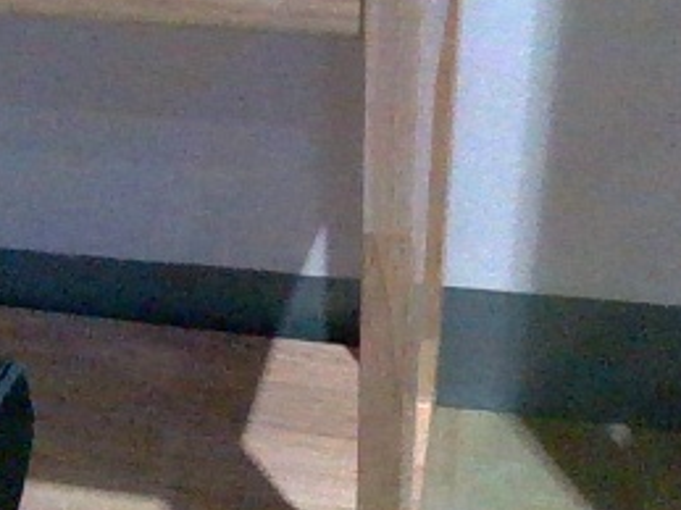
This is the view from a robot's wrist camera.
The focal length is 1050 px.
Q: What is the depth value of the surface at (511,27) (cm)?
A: 60.6
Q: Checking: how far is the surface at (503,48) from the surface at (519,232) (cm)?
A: 14.0
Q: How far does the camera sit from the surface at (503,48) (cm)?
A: 61.5
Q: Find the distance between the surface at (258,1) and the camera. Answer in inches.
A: 11.7
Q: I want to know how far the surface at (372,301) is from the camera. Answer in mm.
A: 339
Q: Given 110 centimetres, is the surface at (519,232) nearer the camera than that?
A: yes
